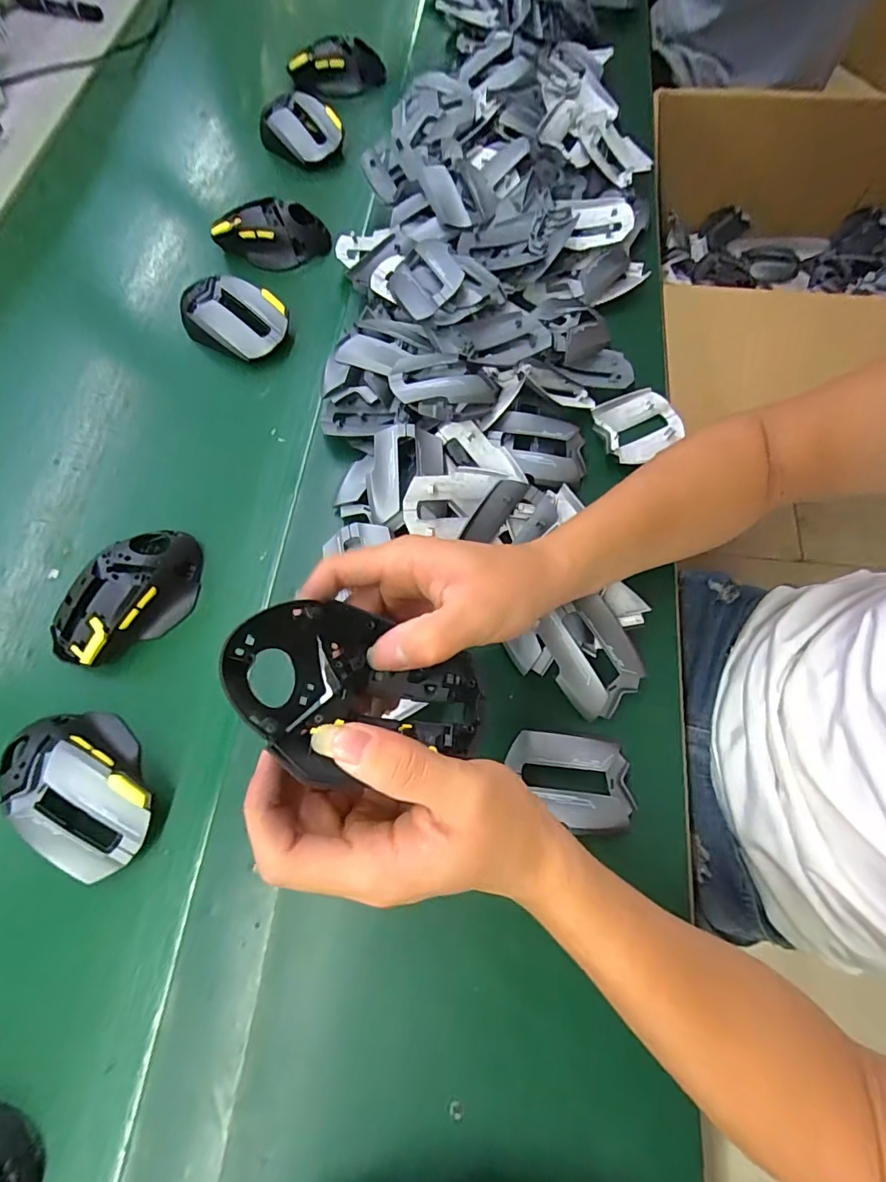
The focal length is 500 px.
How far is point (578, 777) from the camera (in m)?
0.313
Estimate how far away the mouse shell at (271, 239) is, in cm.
50.7
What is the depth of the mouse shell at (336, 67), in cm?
61.4
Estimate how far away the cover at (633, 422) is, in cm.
42.4
